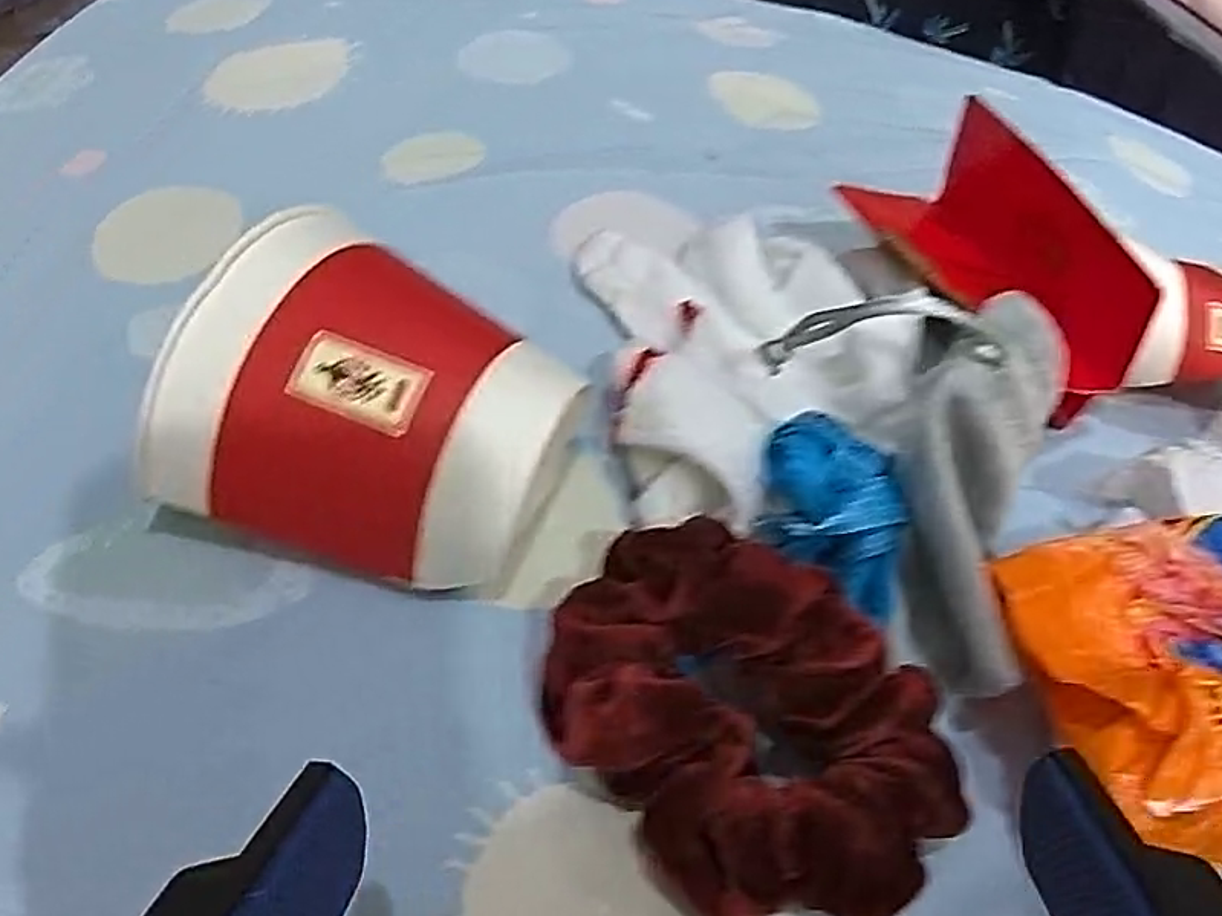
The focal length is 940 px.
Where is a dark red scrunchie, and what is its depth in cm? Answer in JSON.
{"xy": [745, 844], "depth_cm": 15.9}
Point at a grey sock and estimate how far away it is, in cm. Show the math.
Position in the image: (975, 430)
Edge pixels: (944, 687), (995, 298)
Span in pixels = sqrt((995 - 944)^2 + (687 - 298)^2) = 392 px
Physical span: about 8.6 cm
Distance = focal length * physical span / span in pixels = 940 * 8.6 / 392 = 20.6 cm
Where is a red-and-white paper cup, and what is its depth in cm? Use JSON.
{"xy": [329, 402], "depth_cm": 18.0}
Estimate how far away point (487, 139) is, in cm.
30.5
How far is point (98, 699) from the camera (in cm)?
16.8
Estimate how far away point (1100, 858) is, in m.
0.088
